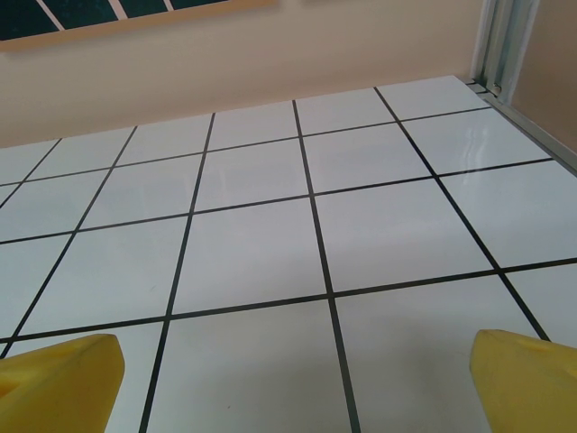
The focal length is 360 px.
The depth at the spot at pixel (x=435, y=259) is 0.222 m.
As far as I can tell, the spot at pixel (x=164, y=363) is 0.194 m from the camera.
Straight-line distance, the spot at pixel (x=526, y=233) to the spot at pixel (x=219, y=145): 0.284 m.
In terms of distance to the camera, between the spot at pixel (x=543, y=283) and the spot at pixel (x=537, y=159) the larger belongs to the spot at pixel (x=537, y=159).
